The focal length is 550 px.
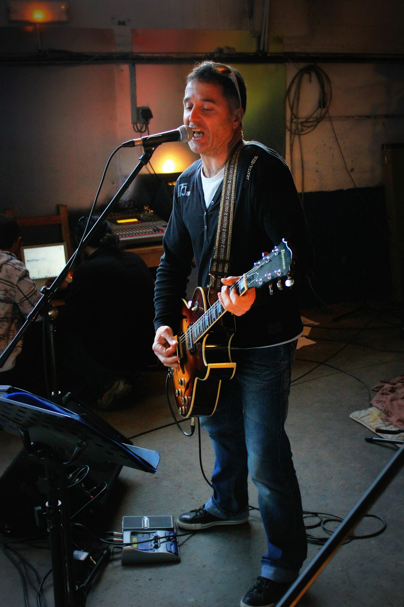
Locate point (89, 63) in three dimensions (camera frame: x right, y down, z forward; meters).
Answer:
(-0.89, -1.91, 4.36)

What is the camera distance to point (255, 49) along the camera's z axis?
483 cm

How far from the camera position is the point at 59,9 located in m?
4.12

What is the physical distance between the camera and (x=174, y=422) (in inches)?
136

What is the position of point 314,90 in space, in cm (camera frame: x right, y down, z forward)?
(105, -199, 512)

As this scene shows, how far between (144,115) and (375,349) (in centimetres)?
267

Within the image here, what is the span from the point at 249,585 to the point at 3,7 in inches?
162

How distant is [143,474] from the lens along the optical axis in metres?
2.89

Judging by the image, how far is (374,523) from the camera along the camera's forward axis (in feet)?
7.88

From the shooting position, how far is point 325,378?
12.9 ft

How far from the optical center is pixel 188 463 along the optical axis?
2943 millimetres

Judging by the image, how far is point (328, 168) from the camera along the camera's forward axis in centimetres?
537

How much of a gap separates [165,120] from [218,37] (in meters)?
0.84

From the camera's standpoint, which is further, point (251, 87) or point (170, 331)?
point (251, 87)

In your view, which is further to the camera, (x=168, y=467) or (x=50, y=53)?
(x=50, y=53)

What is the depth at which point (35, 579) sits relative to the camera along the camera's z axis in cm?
217

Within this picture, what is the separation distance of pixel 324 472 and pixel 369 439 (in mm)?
412

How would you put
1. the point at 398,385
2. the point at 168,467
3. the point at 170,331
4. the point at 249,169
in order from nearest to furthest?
the point at 249,169 < the point at 170,331 < the point at 168,467 < the point at 398,385

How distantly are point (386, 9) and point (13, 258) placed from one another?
430 centimetres

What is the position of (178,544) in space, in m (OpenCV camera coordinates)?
(-0.10, 1.02, 2.33)

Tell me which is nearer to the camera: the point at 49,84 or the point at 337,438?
the point at 337,438

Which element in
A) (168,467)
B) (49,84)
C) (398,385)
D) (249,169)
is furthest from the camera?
(49,84)

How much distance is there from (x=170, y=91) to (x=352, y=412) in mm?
3022
